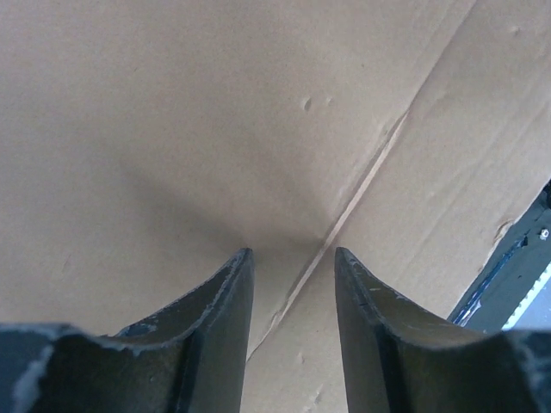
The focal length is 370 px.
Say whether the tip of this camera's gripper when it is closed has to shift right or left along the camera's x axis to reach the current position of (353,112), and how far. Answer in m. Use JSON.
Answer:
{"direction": "right", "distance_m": 0.024}

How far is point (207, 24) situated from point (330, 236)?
92 millimetres

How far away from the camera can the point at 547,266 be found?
0.351 metres

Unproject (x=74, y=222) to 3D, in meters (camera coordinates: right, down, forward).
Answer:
(-0.075, 0.006, 0.143)

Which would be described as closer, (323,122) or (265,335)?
(323,122)

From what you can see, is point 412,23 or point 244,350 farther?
point 412,23

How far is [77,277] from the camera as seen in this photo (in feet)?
0.484

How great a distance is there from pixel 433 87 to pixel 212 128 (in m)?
0.093

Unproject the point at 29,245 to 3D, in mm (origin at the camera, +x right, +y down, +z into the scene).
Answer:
(-91, 15, 143)

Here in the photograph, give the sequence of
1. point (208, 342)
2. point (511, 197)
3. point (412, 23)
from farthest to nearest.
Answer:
point (511, 197) > point (412, 23) > point (208, 342)

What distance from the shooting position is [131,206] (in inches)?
5.61

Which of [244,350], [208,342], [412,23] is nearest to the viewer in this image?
[208,342]

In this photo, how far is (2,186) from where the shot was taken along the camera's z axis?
0.456 ft

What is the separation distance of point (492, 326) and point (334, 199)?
29.3 centimetres

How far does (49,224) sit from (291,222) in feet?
0.297

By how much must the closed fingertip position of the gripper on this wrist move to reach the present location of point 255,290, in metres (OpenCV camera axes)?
(-0.015, 0.016, 0.008)

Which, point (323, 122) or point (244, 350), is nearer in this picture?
point (244, 350)

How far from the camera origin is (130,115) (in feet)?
0.445

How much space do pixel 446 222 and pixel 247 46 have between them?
0.374 feet

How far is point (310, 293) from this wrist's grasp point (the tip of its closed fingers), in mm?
23

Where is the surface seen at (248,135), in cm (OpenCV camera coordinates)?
(-1.0, -2.7, 14.0)

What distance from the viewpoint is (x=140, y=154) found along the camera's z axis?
139 mm

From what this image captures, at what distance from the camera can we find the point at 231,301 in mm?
96

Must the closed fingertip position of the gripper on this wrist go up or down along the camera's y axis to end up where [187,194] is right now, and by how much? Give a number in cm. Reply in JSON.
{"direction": "up", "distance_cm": 2.3}

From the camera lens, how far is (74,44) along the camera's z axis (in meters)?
0.131

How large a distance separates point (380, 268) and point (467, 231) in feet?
0.147

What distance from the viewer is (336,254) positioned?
150 millimetres
